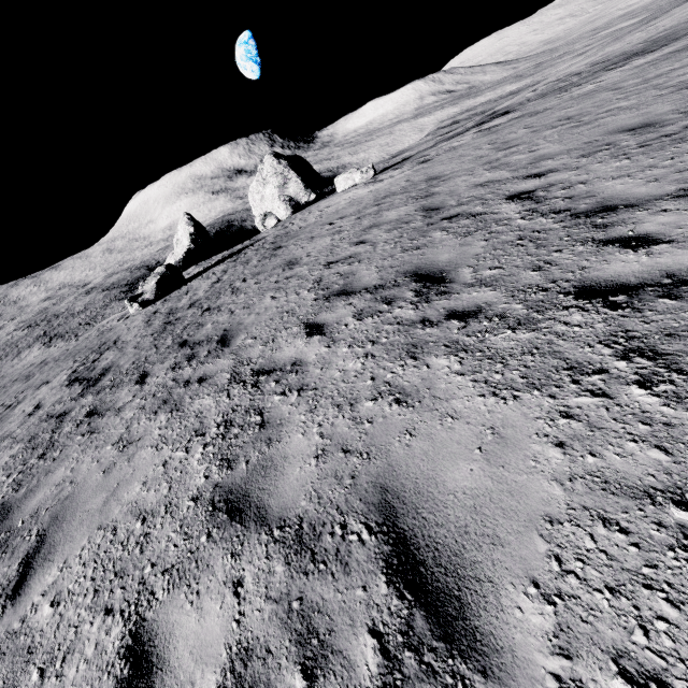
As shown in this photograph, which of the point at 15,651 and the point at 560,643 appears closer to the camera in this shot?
the point at 560,643

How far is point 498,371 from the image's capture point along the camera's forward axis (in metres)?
3.07

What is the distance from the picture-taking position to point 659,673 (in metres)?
1.37

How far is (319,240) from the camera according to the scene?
11.3 m

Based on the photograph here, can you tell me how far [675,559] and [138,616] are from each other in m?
3.36

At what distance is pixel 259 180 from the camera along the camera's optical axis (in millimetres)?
31469

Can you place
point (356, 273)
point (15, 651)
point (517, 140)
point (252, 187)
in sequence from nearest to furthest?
point (15, 651), point (356, 273), point (517, 140), point (252, 187)

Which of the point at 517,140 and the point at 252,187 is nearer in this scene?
the point at 517,140

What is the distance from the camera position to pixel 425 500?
92.4 inches

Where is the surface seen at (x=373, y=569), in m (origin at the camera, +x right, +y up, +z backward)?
(0.18, -1.39, -2.12)

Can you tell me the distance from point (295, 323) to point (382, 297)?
1620 millimetres

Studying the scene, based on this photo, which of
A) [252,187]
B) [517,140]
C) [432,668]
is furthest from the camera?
[252,187]

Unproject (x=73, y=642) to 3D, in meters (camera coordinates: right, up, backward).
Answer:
(-2.03, -2.24, -2.59)

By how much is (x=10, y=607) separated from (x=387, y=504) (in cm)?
368

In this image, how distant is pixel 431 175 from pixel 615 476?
1236 centimetres

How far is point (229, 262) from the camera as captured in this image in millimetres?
16875

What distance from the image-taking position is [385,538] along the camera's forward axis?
2.25 metres

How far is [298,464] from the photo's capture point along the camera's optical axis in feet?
10.2

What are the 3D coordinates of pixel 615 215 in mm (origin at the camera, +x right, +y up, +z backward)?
(3520, 1666, -4461)

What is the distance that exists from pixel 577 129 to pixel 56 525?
12.8 meters

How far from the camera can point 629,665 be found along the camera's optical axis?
142 centimetres

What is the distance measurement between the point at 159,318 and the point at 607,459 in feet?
43.1

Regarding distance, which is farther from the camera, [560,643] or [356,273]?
[356,273]
